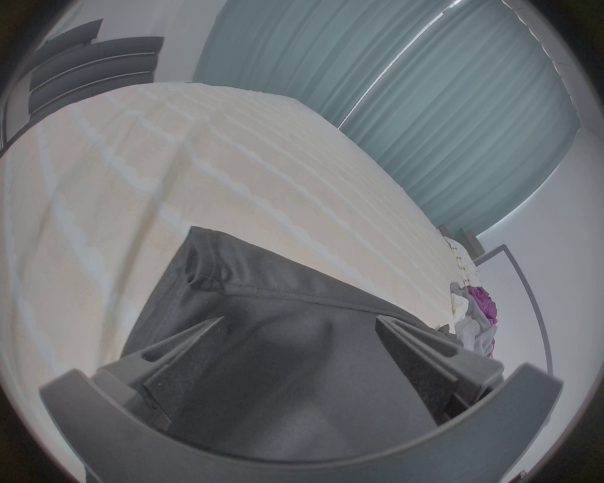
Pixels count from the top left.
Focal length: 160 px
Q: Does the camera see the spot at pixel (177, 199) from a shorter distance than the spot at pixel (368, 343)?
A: Yes.
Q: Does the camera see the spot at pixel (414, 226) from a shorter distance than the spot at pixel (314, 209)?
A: No.
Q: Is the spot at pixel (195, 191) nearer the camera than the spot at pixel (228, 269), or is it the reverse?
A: The spot at pixel (228, 269).
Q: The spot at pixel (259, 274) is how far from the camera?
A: 4.7 inches.
